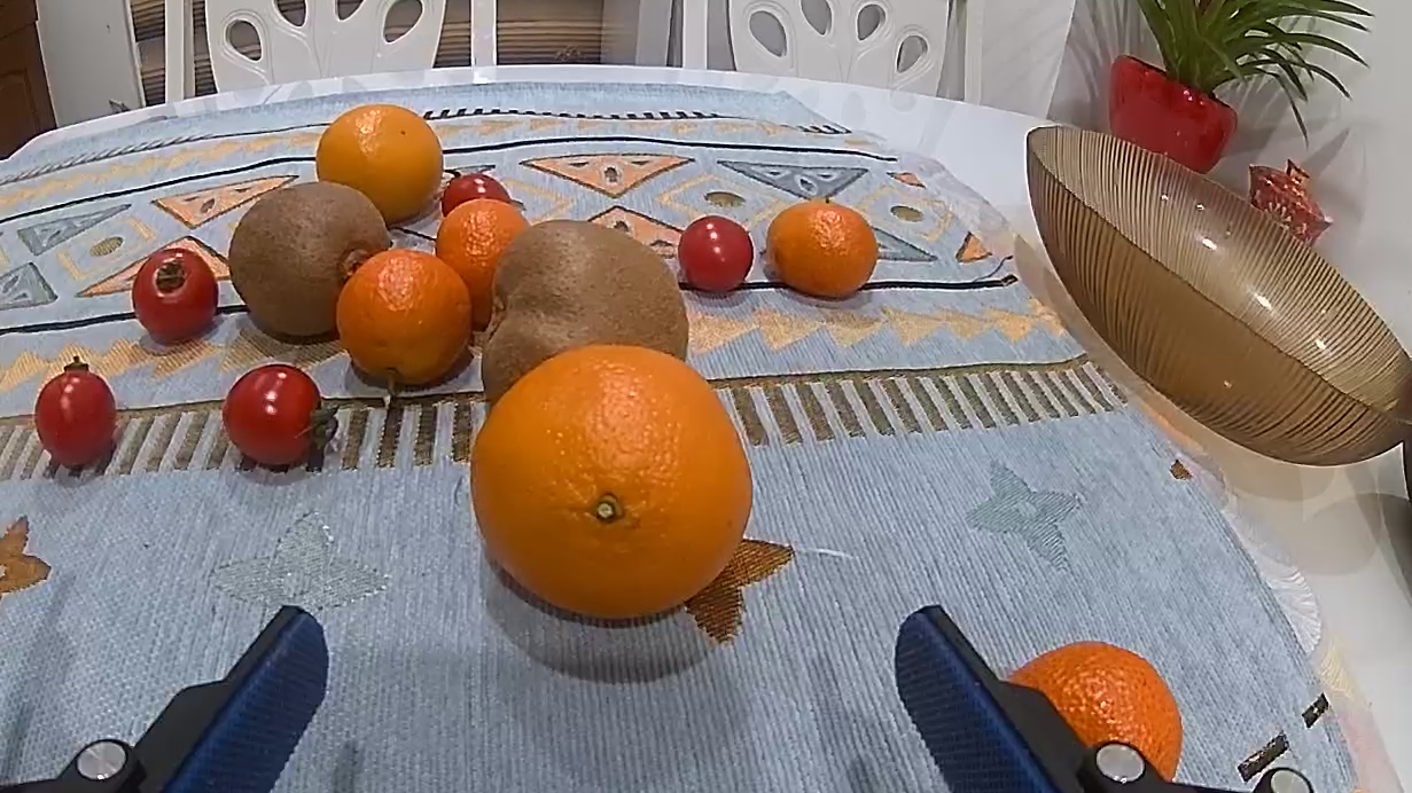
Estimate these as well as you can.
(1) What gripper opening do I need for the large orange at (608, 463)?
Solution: 2.2 inches
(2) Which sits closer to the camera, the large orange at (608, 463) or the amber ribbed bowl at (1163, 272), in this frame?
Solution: the large orange
